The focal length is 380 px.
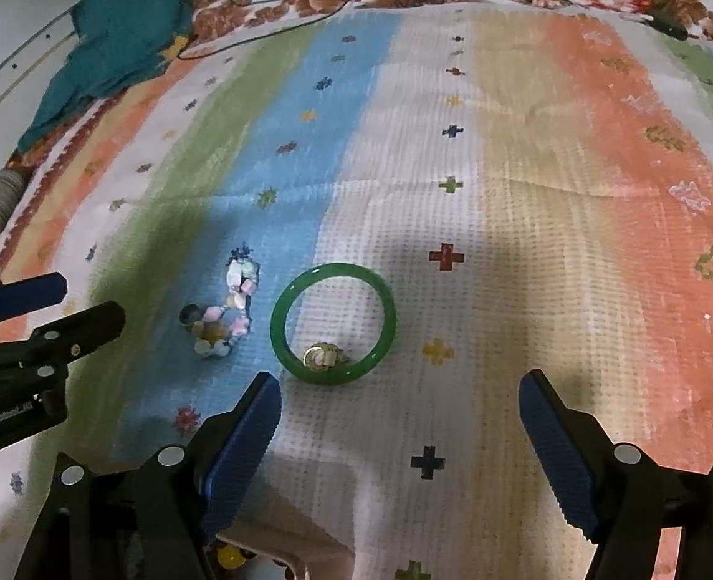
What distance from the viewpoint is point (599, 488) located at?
5.7cm

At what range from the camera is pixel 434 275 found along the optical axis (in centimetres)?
21.4

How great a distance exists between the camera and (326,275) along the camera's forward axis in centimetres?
23.4

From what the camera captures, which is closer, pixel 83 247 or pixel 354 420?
pixel 354 420

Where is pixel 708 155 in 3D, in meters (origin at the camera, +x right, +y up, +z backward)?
(0.303, 0.119, -0.213)

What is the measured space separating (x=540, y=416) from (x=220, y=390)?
181mm

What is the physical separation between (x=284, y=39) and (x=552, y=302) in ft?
1.73

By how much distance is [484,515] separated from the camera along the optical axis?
0.14 meters

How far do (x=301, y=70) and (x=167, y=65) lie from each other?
37.1 cm

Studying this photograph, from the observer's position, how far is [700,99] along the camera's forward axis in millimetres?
254

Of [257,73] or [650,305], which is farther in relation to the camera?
[257,73]

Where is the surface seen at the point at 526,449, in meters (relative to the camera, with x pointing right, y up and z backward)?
(0.077, -0.075, -0.155)

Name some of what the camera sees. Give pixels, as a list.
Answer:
- green bangle (333,323)

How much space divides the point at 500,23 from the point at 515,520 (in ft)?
1.77

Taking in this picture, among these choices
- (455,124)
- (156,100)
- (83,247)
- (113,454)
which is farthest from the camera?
(156,100)

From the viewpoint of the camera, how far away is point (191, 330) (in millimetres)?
241

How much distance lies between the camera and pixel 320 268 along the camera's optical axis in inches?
9.37

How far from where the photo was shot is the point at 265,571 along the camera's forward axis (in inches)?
5.93
